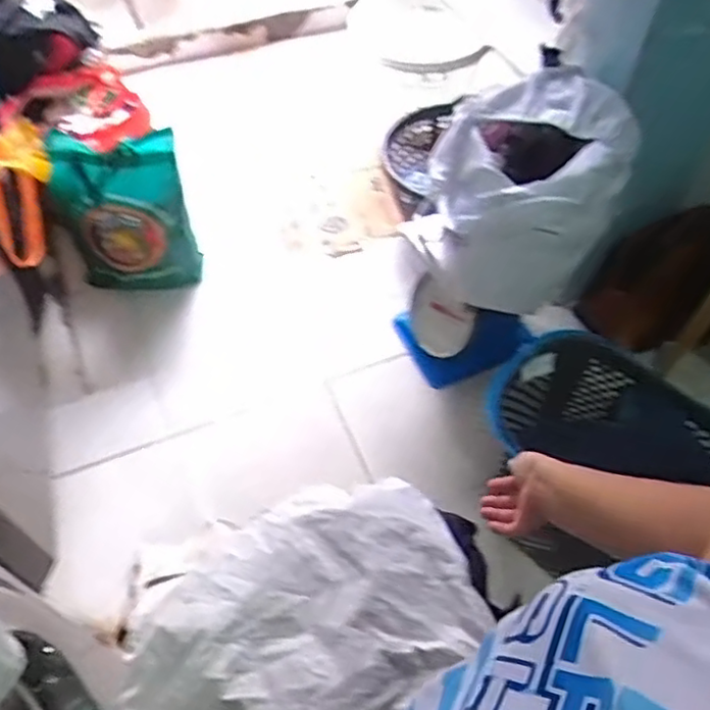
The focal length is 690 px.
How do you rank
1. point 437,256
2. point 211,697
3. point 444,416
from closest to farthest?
point 211,697 → point 437,256 → point 444,416

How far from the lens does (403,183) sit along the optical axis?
190.4cm

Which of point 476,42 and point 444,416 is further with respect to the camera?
point 476,42

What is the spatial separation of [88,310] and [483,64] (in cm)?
129.6

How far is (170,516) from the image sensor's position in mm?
1577

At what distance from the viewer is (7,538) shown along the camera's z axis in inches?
40.15

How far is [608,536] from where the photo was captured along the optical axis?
2.038ft

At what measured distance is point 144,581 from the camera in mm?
1019

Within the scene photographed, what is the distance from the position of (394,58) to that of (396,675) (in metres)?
1.723

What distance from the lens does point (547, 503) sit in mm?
677

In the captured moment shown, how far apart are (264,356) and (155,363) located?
0.278 meters

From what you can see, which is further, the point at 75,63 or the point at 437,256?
the point at 75,63

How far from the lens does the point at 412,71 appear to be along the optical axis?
2.019 meters

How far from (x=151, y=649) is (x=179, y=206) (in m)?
1.129

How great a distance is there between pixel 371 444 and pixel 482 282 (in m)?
0.496

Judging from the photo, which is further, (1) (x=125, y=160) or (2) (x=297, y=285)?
(2) (x=297, y=285)

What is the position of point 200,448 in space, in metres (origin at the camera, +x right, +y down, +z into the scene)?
(-0.375, 0.227, 1.679)

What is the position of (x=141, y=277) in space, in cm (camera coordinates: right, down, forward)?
(-56.8, -20.5, 183.7)

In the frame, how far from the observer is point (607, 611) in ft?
1.027

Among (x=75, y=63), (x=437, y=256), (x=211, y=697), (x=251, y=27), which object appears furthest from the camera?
(x=251, y=27)

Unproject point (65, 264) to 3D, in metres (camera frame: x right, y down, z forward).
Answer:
(-0.813, -0.254, 1.944)

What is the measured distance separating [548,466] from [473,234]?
668 millimetres

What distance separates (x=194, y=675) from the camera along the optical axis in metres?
0.885
